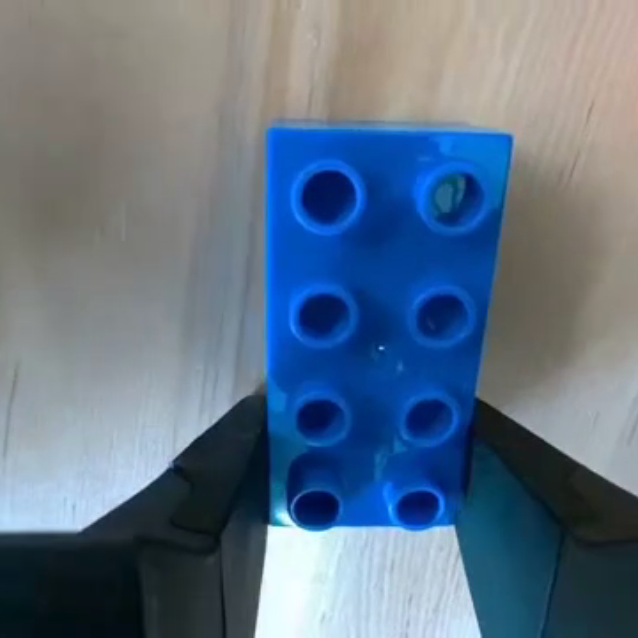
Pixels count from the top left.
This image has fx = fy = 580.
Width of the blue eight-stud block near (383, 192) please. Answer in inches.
roughly 1.2 in
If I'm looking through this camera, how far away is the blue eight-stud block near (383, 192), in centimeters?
Roughly 7.1 cm from the viewpoint.
